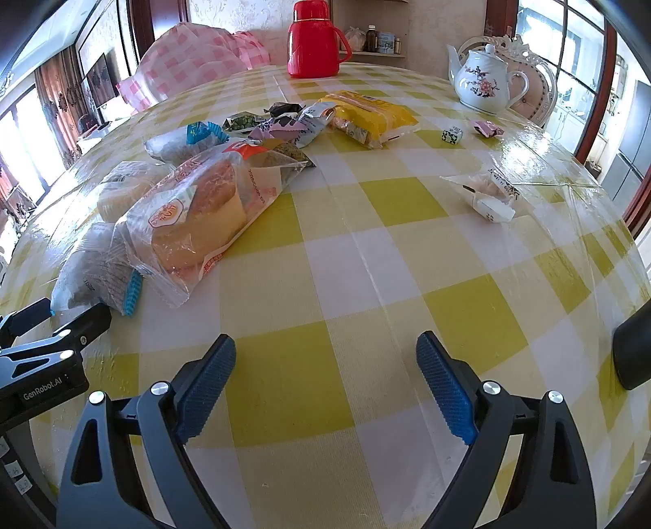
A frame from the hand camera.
Which of the white flowered teapot located at (483, 81) and the point at (304, 235) is the camera farther from?
A. the white flowered teapot located at (483, 81) B. the point at (304, 235)
A. the white flowered teapot located at (483, 81)

How far is the yellow packet located at (370, 114) from the white wrapper located at (490, 200)?
A. 147 millimetres B. 276 millimetres
A. 147 millimetres

What margin of depth does the golden bread packet located at (199, 212) have over the point at (450, 367)?
A. 71 millimetres B. 126 millimetres C. 40 millimetres D. 23 millimetres
C. 40 millimetres

Work out how far the yellow packet located at (370, 114) is from the camera's viewpoint.
A. 365 millimetres B. 216 millimetres C. 1041 millimetres D. 616 millimetres
B. 216 millimetres

In this picture, how far from the camera is the white wrapper located at (490, 200)?
A. 73 millimetres B. 149 millimetres C. 304 millimetres
B. 149 millimetres

The point at (348, 202) farther than the point at (412, 285) by?
A. 20 millimetres B. 44 millimetres
B. 44 millimetres

Say the depth of the point at (159, 180).
A. 170 millimetres B. 372 millimetres
A. 170 millimetres

Would you say the point at (522, 372) sits under 50 millimetres away from the camera?
A. No B. Yes
A. No

